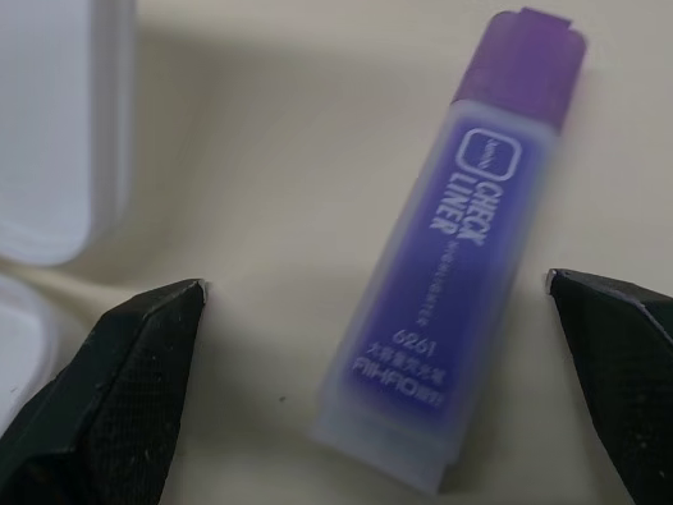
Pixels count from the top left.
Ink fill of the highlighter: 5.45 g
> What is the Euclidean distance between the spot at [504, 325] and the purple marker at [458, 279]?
0.018 m.
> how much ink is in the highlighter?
The highlighter holds 5.45 g of ink.
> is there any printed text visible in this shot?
Yes, there is.
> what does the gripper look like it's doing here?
It seems to be lining up to pick up the purple highlighter.
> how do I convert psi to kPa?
Multiply the psi value by about 6.895 to get kPa.
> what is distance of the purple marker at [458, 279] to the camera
0.087 m.
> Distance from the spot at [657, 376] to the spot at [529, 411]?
0.026 m.
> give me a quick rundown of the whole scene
A purple highlighter labelled CHECK LINER lies diagonally on a pale surface, between two black gripper fingers. Two white rounded objects are partly visible at the left edge.
